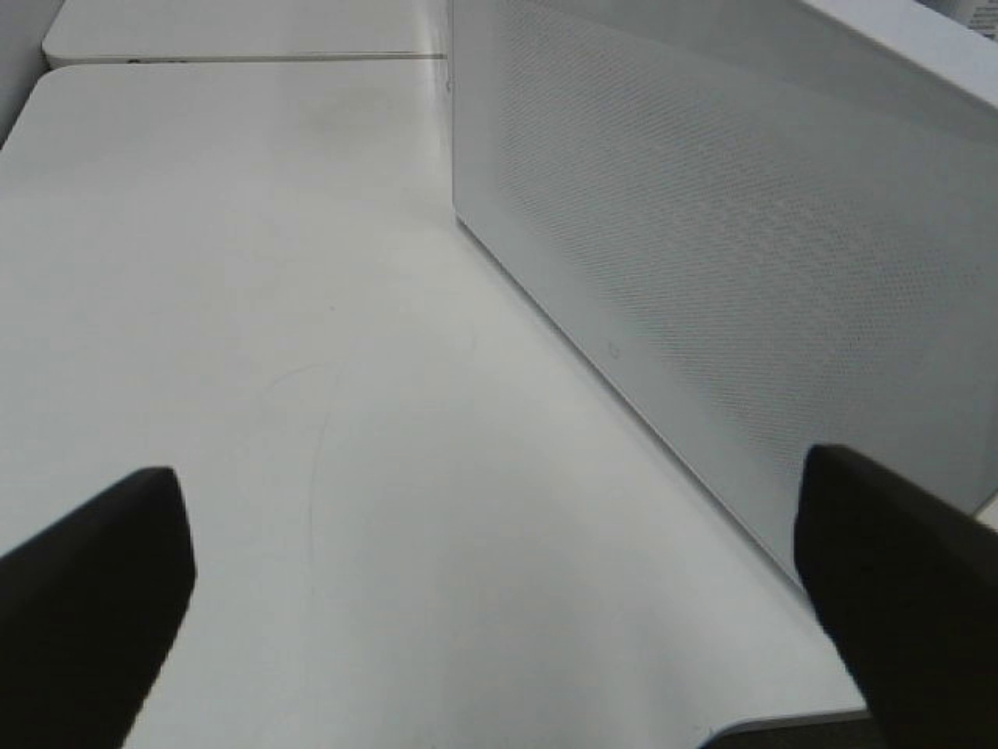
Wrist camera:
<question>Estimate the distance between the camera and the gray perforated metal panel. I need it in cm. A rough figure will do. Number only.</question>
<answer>30</answer>
